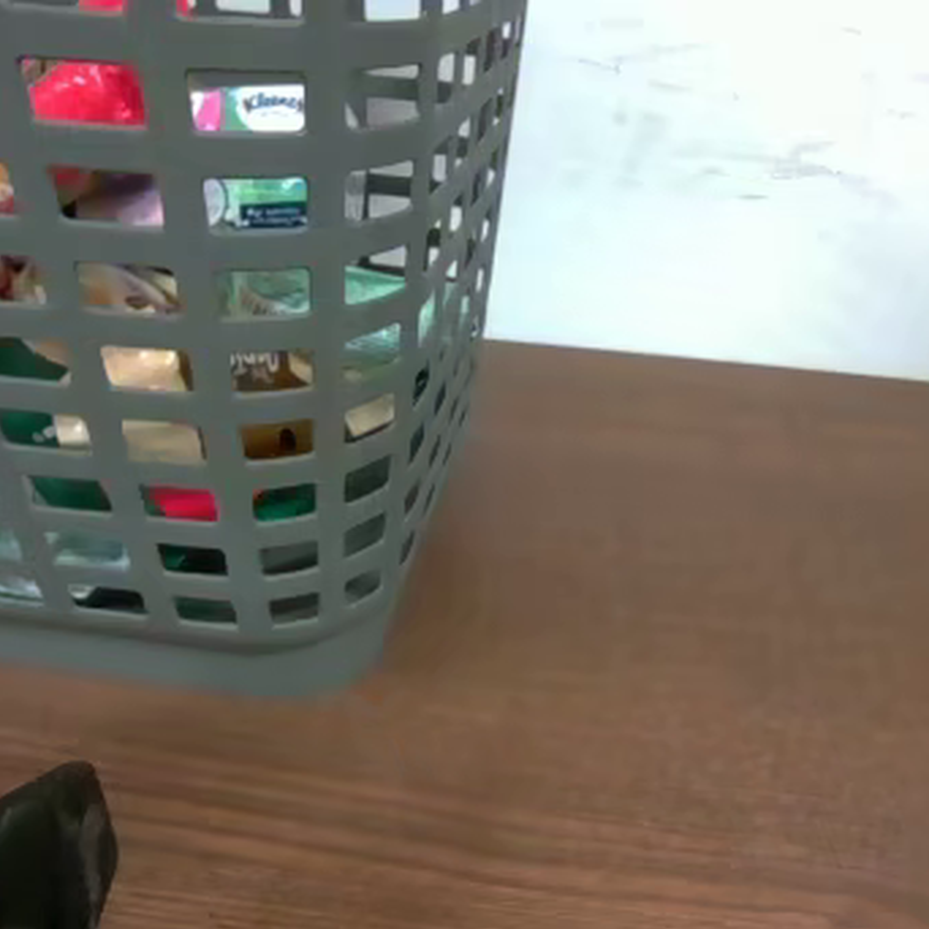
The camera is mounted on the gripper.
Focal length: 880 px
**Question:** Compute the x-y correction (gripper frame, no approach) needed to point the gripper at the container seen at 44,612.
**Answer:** 6.9 in to the left, 3.7 in down

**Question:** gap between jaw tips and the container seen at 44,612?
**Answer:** 10.7 in

